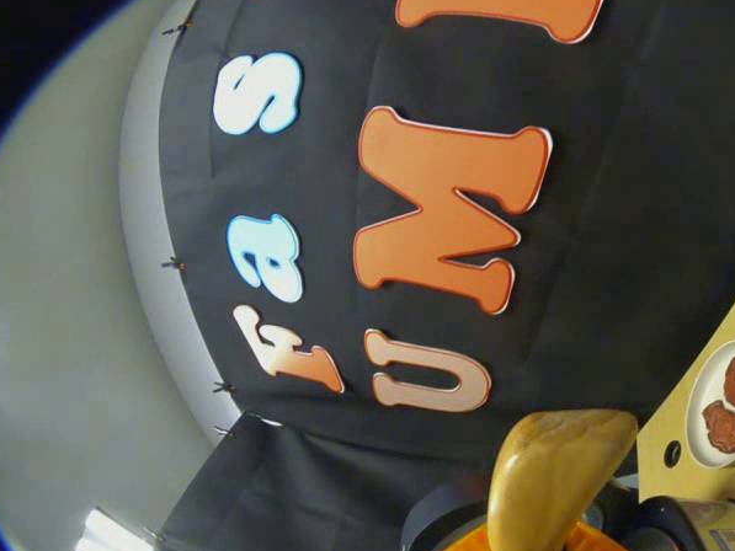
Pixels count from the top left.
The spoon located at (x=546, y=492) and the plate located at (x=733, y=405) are 21 in apart.
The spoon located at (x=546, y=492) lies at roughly 3 in from the camera.
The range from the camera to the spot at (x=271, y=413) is 49 in.
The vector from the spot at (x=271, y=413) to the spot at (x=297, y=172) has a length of 35 in.
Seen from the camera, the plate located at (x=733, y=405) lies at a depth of 13 in.
